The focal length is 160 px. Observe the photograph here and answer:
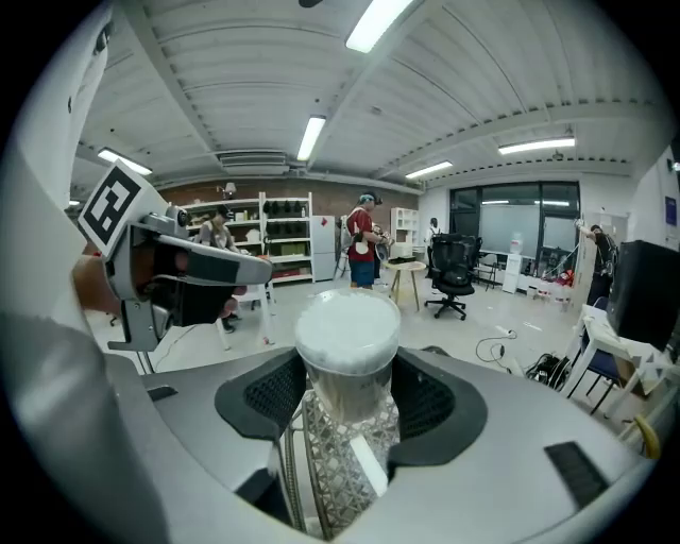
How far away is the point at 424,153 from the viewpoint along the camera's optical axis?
2550mm

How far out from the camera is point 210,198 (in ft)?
9.353

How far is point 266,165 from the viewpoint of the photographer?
8.911ft

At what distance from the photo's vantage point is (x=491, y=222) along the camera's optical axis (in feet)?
10.503

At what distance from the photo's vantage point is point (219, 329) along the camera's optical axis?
4.311 ft

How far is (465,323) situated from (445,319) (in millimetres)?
279

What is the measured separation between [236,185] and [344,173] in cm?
281.9

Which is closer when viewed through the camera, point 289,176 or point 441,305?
point 441,305

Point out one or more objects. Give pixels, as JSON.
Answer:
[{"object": "white lid", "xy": [349, 323]}, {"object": "cotton swab container", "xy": [346, 356]}]

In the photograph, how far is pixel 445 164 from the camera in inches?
97.03

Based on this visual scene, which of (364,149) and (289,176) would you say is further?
(289,176)

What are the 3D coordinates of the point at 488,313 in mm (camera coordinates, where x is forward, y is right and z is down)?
(1916, 2138, 656)

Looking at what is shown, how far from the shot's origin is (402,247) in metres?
4.616

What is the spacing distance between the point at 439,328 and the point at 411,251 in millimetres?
3359

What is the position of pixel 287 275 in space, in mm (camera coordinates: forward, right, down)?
(3500, -1339, 116)

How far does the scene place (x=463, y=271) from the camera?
1982 mm

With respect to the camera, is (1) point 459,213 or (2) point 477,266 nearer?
(2) point 477,266

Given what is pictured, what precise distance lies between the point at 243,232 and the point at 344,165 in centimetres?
293.8
